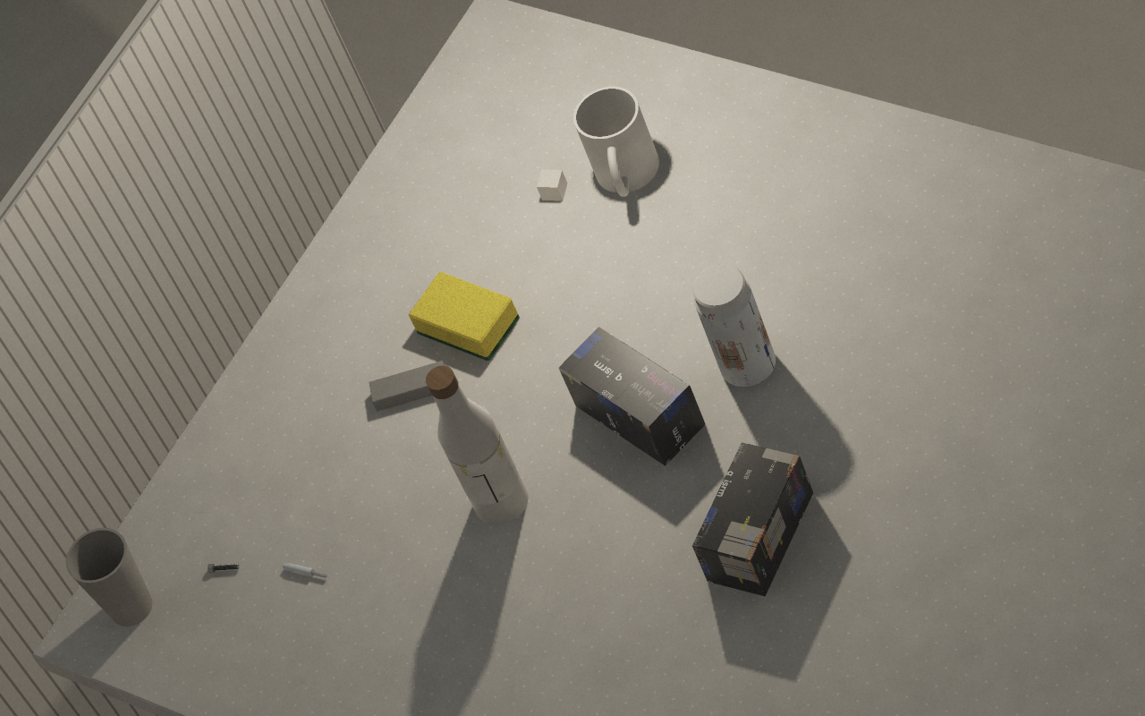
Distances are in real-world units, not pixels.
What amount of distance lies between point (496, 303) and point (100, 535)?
0.50 meters

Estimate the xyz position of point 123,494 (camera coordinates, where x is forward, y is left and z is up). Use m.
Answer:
(4.337, 0.556, -0.169)

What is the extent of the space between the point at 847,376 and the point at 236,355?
71.0cm

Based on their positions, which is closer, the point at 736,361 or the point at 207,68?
the point at 736,361

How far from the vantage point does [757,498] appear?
3.56 meters

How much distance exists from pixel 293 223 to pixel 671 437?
0.96 meters

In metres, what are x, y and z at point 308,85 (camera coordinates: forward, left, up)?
(4.435, 0.335, 0.345)

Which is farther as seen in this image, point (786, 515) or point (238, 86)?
point (238, 86)

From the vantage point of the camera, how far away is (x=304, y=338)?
12.905 ft

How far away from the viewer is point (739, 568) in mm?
3547

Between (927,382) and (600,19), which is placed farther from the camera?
(600,19)

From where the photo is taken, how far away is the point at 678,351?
3.79 m

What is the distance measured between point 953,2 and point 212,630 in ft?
5.86

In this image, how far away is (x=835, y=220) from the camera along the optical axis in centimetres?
383.6

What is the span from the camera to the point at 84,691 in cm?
438.2

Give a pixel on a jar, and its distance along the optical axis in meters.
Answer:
(733, 326), 3.644 meters

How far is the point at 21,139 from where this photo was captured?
17.556 feet

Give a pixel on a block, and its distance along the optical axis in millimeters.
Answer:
(401, 387), 3832 millimeters

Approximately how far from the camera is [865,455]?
364.6 cm
